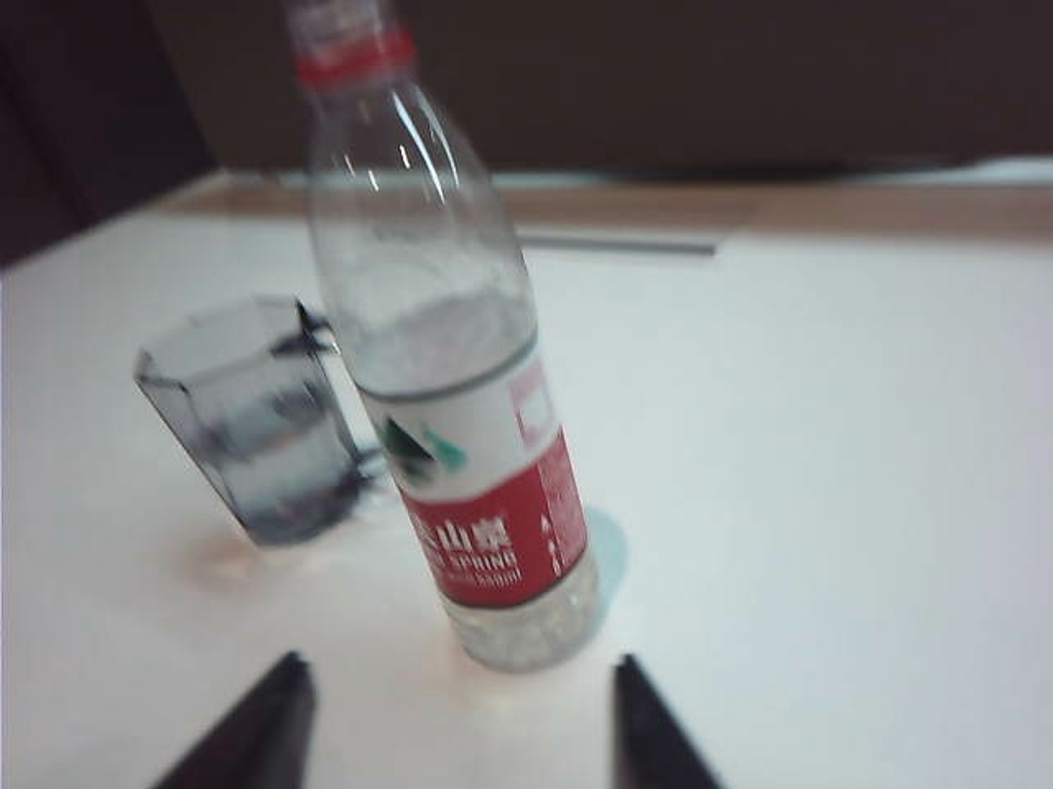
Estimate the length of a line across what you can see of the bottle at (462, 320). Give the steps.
Real span ≈ 5.9 cm
Edge pixels: (341, 352), (532, 302)
Span in the image = √((532 - 341)² + (352 - 302)²) = 197 px
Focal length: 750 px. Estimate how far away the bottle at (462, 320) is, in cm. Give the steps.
Distance from the camera = focal length · real span / span in the image = 750 · 5.9 / 197 = 22.5 cm
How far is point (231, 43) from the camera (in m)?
0.90
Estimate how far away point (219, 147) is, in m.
1.04
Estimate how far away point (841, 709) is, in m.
0.25
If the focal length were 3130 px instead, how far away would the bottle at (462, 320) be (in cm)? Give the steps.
Distance from the camera = focal length · real span / span in the image = 3130 · 5.9 / 197 = 93.7 cm
